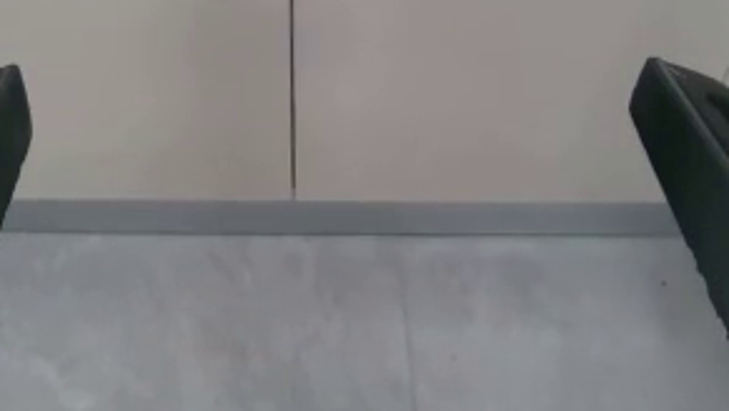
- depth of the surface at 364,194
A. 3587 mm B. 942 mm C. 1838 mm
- B
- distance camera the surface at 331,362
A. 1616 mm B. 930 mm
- B
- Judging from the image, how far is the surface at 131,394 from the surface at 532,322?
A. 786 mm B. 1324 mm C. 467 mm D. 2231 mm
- C
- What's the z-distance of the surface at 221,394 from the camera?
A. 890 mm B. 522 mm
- A
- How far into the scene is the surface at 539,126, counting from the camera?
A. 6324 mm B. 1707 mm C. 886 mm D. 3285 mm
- C
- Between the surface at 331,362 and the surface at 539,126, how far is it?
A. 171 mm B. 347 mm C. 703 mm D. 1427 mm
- B
